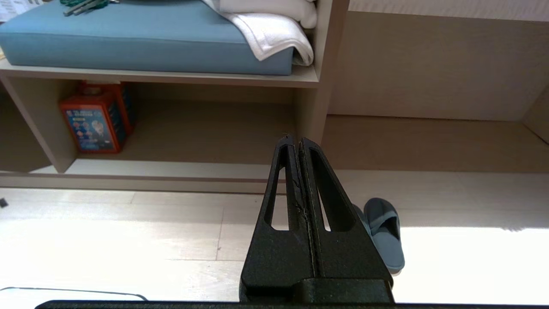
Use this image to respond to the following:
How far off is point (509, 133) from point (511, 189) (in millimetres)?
436

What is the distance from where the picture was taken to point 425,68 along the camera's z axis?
1222 mm

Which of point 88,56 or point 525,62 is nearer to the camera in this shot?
point 88,56

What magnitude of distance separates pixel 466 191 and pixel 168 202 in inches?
42.60

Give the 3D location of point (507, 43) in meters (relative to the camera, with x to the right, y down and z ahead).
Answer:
(0.978, -0.465, 1.155)

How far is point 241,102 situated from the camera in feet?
4.164

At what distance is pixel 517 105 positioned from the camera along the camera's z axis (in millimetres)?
1349

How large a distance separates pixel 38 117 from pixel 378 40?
3.989 ft

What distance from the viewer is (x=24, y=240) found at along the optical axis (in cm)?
78.2

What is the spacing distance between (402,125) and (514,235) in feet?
2.034

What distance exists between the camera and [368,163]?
111.6 cm

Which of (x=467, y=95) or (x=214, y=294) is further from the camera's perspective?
(x=467, y=95)

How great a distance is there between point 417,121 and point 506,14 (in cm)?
79.8

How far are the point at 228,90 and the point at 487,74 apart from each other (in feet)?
3.877

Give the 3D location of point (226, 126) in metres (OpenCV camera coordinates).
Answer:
(-0.199, -0.110, 1.127)

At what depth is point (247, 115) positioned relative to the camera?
1.195m

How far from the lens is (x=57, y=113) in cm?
85.5

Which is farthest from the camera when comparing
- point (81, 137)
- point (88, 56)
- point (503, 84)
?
point (503, 84)

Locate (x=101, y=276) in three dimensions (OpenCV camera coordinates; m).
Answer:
(-0.457, 0.322, 0.719)

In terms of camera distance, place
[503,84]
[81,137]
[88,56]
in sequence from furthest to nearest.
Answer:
[503,84] → [81,137] → [88,56]

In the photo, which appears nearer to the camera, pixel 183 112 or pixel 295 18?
pixel 295 18

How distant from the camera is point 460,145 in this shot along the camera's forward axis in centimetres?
123.6

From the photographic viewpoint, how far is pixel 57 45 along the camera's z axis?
0.654 meters
